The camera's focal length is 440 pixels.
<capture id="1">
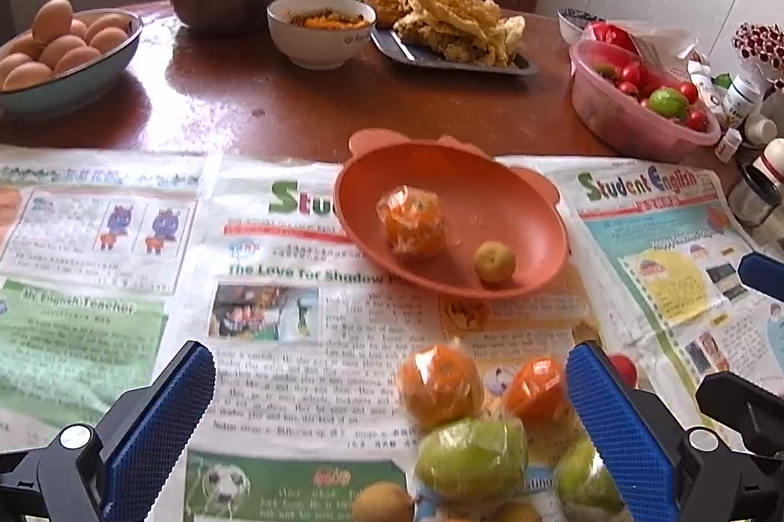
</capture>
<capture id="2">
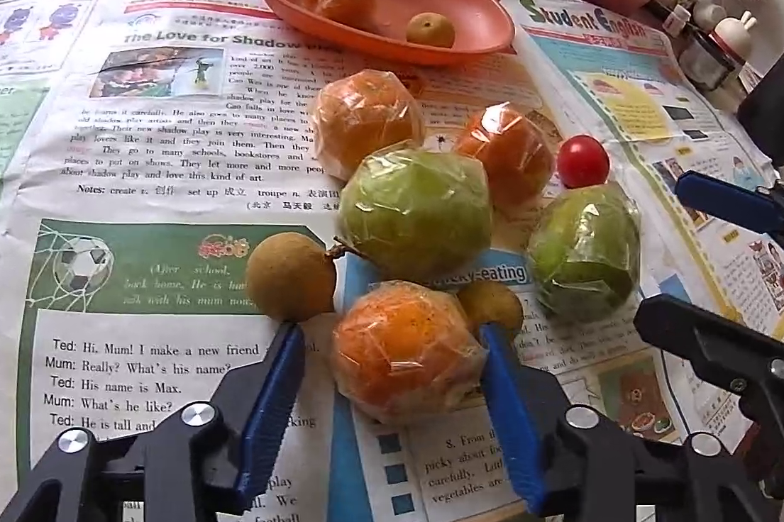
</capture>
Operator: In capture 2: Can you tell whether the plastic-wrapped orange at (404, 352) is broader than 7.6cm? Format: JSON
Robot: {"value": false}
